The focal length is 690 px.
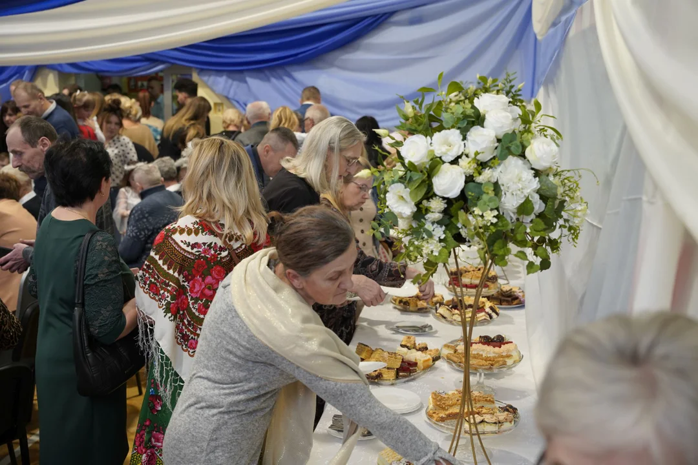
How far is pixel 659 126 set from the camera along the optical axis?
3.92 feet

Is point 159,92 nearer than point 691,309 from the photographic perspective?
No

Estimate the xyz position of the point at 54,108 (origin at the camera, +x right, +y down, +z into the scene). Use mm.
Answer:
(-1971, -828, 4605)

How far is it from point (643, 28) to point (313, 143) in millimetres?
1626

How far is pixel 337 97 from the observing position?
7.21 metres

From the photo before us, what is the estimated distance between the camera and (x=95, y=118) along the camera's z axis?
20.6 feet

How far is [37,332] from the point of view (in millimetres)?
2617

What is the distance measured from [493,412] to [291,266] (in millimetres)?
709

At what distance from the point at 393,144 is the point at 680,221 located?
63 cm

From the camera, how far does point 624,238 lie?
5.34ft

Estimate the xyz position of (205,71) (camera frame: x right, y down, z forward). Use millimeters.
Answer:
(-1676, -1888, 8055)

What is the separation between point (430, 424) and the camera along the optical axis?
1903mm

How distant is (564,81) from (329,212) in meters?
1.54

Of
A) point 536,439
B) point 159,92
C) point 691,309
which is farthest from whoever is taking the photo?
point 159,92

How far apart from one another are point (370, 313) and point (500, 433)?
52.9 inches

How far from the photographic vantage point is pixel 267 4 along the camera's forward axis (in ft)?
12.3

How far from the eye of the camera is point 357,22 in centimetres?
686

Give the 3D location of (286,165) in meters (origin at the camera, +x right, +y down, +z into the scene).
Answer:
(-0.26, -0.28, 2.83)

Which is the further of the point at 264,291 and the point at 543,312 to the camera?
the point at 543,312

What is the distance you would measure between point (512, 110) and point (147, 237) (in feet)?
7.36

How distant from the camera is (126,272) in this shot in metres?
2.51

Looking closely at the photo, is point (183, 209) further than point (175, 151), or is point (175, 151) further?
point (175, 151)

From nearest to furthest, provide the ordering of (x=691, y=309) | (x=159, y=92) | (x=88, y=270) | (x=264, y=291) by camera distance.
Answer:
(x=691, y=309), (x=264, y=291), (x=88, y=270), (x=159, y=92)
